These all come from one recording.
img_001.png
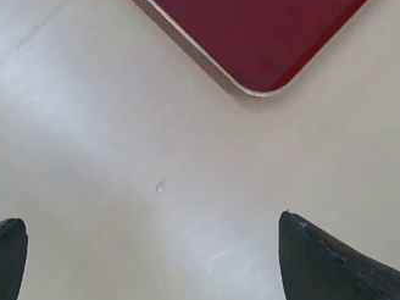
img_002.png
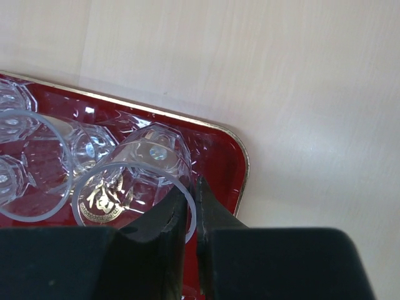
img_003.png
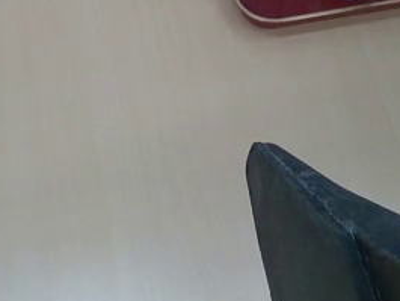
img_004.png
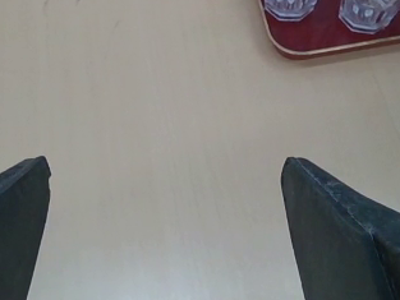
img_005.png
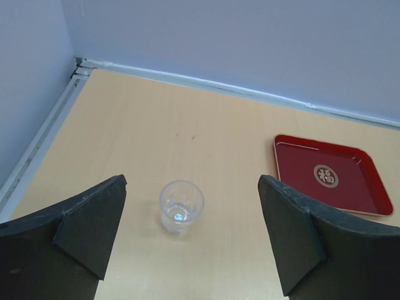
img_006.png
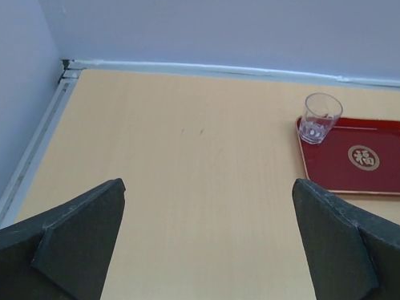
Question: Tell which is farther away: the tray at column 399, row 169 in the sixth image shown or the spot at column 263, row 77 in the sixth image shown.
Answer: The spot at column 263, row 77 in the sixth image shown sits farther back.

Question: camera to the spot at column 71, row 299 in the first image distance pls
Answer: That's 312 millimetres.

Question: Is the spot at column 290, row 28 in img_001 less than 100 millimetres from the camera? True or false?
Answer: False.

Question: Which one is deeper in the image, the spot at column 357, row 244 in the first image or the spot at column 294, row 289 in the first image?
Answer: That would be the spot at column 357, row 244 in the first image.

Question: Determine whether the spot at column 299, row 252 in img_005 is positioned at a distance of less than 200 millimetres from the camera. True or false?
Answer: True.

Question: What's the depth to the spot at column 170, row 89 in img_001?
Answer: Depth: 342 millimetres.

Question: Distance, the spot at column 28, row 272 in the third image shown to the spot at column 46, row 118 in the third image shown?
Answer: Looks like 107 millimetres.

